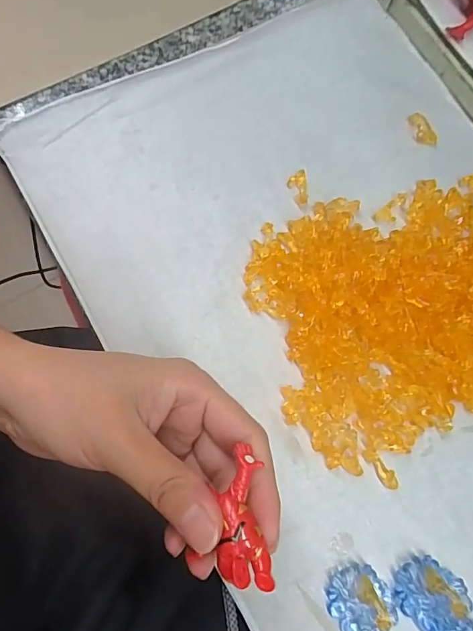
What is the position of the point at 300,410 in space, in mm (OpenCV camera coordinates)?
(34, 51, 228)

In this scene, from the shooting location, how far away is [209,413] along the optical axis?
0.167 meters

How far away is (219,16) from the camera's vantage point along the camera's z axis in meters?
0.309

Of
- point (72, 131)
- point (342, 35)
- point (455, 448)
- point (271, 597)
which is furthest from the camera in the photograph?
point (342, 35)

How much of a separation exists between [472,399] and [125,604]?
0.867ft

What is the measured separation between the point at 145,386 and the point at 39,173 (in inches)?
6.88

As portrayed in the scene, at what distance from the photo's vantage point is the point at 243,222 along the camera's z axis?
0.873 feet

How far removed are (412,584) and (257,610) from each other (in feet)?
0.250

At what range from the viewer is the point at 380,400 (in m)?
0.230

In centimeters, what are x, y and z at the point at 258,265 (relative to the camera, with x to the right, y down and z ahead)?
(1.2, -2.8, 25.2)

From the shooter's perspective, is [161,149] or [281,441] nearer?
[281,441]

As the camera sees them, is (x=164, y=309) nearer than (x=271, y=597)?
No

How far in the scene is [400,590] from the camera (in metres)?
0.205

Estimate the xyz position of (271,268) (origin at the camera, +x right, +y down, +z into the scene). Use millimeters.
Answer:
(19, -26, 251)

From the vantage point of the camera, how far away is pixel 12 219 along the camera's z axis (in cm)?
124.7

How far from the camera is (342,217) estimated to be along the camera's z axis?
0.261 meters

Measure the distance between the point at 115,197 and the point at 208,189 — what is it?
0.186ft

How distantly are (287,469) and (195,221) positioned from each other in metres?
0.152

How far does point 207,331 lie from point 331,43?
0.691ft

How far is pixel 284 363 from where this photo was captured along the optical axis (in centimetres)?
24.0

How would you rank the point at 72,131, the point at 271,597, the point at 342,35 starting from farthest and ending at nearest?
1. the point at 342,35
2. the point at 72,131
3. the point at 271,597

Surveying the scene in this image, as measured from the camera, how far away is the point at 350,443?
0.729 feet
